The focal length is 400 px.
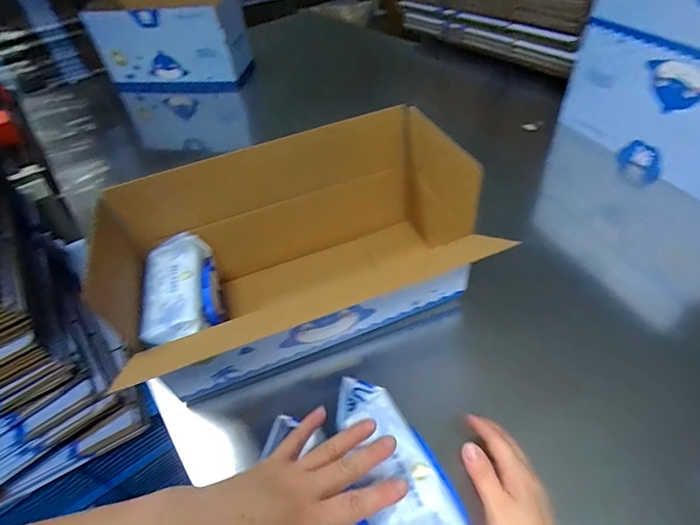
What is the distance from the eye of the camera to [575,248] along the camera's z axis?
103.2cm

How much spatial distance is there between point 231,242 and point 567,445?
2.099 ft

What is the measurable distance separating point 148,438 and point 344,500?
2.209ft

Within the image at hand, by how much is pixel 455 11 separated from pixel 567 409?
3.593 ft

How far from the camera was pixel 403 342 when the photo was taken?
609 mm

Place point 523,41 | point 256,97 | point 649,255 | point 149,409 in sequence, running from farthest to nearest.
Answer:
1. point 256,97
2. point 523,41
3. point 649,255
4. point 149,409

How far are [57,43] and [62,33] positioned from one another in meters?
0.055

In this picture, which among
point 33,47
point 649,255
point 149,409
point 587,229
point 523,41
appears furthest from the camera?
point 33,47

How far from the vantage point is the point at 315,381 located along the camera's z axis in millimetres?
582

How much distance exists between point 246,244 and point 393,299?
0.782 ft

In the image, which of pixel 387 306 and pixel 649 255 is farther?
pixel 649 255

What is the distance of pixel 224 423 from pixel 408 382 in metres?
0.287

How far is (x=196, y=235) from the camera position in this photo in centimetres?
56.7

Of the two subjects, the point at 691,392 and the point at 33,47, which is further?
the point at 33,47

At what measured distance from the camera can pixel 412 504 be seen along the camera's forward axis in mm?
320

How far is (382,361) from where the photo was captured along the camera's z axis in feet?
2.007

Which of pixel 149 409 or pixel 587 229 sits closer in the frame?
pixel 149 409

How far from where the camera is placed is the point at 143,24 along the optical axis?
1067 millimetres

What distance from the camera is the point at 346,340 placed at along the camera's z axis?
54.7 cm

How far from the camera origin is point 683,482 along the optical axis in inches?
23.25

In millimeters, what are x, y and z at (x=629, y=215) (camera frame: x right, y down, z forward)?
(600, -101, 868)

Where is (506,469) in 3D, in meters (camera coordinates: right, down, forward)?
(0.135, 0.179, 0.348)

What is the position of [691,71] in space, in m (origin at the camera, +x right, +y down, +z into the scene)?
(0.543, -0.304, 0.642)
